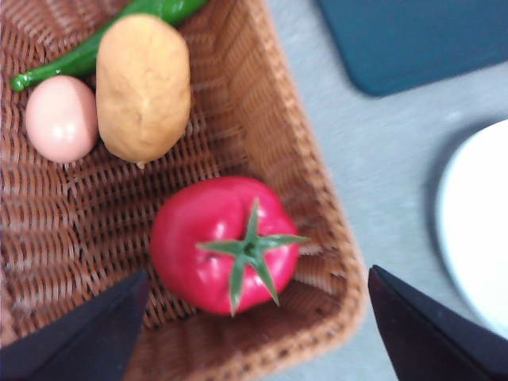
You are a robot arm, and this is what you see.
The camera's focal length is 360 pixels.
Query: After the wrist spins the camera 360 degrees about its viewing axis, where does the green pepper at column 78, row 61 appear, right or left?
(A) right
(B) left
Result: (B)
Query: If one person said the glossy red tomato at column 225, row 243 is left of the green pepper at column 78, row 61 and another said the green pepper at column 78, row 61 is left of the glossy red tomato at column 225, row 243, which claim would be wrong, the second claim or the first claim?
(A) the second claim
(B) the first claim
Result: (B)
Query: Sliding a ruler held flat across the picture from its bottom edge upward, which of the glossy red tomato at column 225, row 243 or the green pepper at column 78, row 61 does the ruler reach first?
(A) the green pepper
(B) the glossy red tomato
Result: (B)
